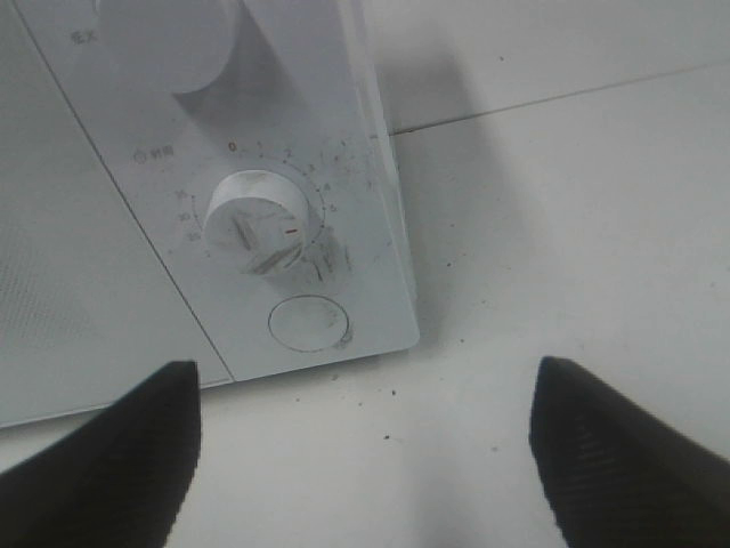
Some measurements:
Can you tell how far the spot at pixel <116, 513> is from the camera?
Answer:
8.3cm.
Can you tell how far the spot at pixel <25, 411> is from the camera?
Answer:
28.9cm.
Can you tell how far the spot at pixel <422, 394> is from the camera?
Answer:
27.0cm.
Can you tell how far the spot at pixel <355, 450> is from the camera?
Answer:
25.5cm.
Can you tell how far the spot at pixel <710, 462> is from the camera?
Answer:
7.9cm.
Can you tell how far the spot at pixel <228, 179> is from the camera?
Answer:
20.4cm.
